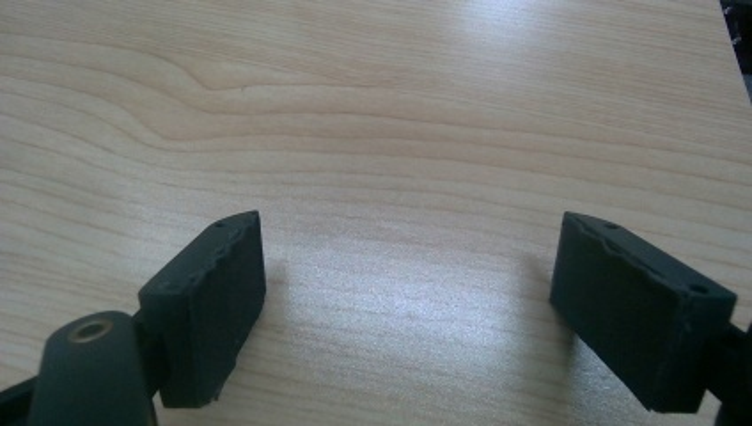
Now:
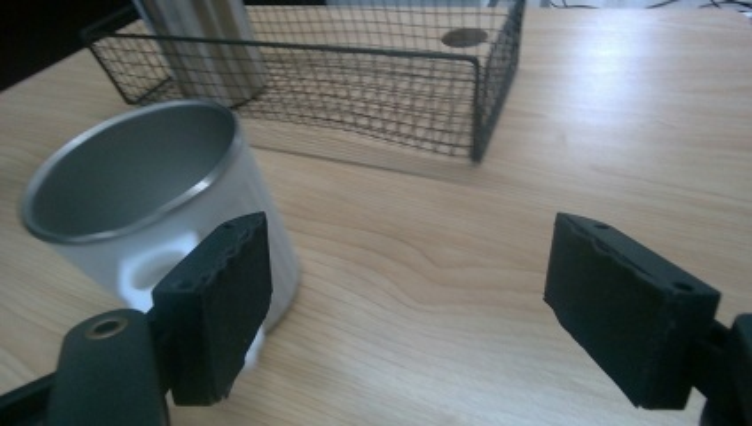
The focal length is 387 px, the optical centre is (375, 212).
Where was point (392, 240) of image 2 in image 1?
[145, 57]
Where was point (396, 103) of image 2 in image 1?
out of view
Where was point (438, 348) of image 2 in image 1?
[184, 201]
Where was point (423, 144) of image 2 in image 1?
out of view
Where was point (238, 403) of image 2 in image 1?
out of view
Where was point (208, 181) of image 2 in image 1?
out of view
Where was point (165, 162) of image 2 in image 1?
out of view
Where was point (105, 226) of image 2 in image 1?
out of view
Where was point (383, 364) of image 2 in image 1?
[90, 233]
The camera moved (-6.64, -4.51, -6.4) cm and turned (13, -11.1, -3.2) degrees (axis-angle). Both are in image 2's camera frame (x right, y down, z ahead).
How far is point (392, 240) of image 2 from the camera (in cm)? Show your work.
In image 1: (145, 57)
Lens distortion: small
With the camera's turn undone = (145, 57) rotated by (-13, 11.1, 3.2) degrees = (253, 152)
Disparity in x = 253 - 392 = -139 px
Pixels from centre = 253 - 375 = -122 px
Depth = (focal length * move right - pixels from centre * move ahead) / disparity = (387 * (-6.64) - (-122) * (-6.4)) / (-139) = (-2569.68 - 780.8) / (-139) = -3350.48 / (-139) = 24.1 cm
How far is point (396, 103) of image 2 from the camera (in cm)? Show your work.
In image 1: out of view, so can't triangulate
Depth by eye ~ 34.1 cm
